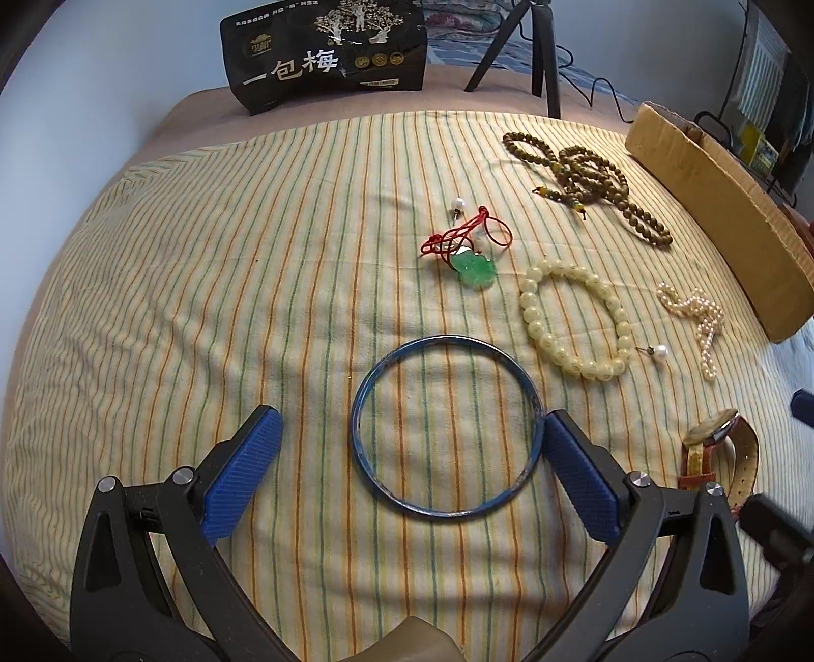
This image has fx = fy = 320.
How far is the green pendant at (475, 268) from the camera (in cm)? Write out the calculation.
True size ≈ 2.0 cm
Opposite edges: (462, 251), (488, 286)
Apparent size = √((488 - 462)² + (286 - 251)²) = 44 px
Distance = focal length × true size / apparent size = 320 × 2.0 / 44 = 14.5 cm
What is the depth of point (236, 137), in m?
0.241
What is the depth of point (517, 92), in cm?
33.1
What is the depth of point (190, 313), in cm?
12.8
